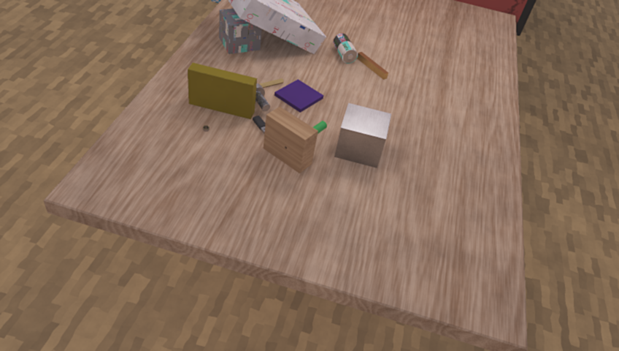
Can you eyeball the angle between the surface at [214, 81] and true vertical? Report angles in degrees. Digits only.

0

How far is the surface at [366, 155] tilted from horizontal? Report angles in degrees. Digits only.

90

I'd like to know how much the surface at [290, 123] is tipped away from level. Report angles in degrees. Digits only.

0

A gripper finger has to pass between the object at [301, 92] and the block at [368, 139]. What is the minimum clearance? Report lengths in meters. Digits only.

0.08

